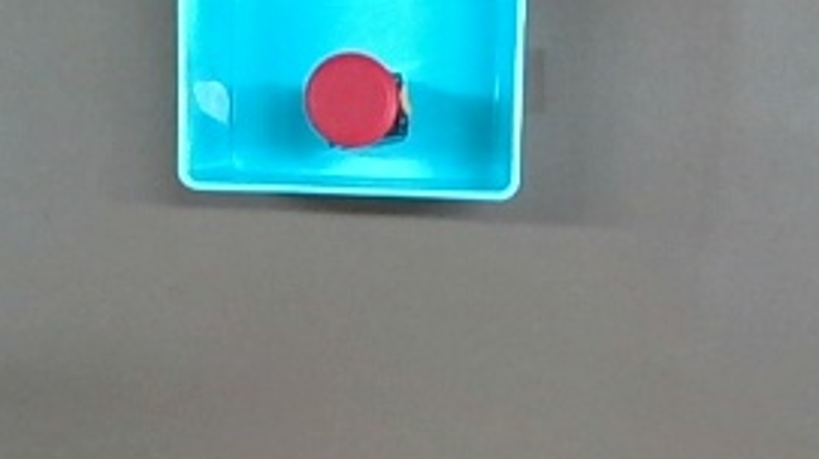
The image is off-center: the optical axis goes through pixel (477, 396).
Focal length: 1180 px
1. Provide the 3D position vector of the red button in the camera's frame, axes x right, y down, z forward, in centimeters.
-5.1, -12.6, 47.7
